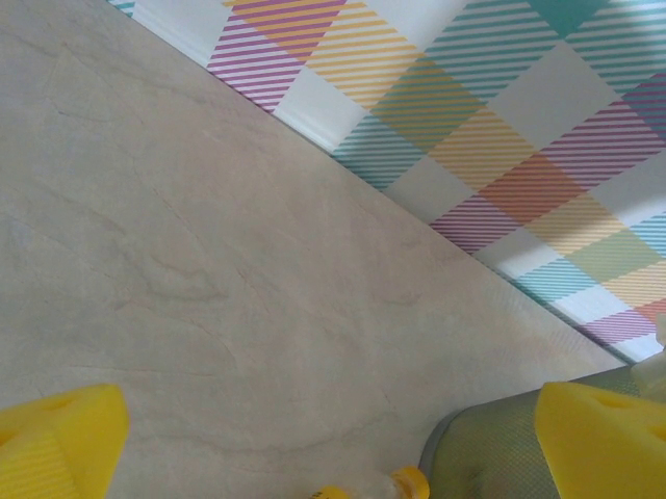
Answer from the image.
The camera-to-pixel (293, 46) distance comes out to 420 mm.
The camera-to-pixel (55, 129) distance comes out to 335 mm.
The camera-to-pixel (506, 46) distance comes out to 378 mm.
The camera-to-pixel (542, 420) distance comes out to 91 mm.
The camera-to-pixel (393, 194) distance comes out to 551 mm.
